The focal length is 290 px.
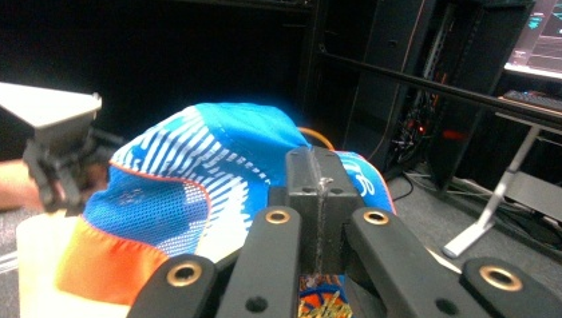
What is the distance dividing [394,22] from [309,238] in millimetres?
1538

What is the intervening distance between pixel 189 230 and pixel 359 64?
53.71 inches

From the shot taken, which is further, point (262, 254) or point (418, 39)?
point (418, 39)

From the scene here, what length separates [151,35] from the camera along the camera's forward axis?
1.123 m

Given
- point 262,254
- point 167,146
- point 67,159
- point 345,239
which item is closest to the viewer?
point 262,254

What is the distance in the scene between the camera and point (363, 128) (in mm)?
1691

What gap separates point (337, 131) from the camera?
5.792 ft

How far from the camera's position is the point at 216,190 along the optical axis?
0.140 meters

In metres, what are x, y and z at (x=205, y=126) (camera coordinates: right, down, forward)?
(-0.034, -0.015, 0.131)

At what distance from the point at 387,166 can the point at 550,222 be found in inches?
38.15

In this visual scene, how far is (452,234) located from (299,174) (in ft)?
5.870

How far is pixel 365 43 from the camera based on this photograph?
146.9 cm

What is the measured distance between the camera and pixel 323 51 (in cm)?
151.6

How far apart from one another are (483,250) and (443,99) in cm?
95.9

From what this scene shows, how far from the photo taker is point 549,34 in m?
1.234

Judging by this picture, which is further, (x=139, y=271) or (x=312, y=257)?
(x=139, y=271)

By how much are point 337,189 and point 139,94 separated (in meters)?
1.300

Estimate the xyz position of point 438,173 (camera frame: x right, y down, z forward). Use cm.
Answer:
(98.7, 8.8, 181.8)

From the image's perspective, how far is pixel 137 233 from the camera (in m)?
0.129

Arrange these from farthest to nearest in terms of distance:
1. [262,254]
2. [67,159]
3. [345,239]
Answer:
[67,159] → [345,239] → [262,254]

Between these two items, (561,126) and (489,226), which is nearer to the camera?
(561,126)

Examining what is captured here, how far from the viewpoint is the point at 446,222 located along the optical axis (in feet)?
5.449

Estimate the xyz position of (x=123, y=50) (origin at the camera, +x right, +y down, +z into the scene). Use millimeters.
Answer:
(-597, -414, 1093)
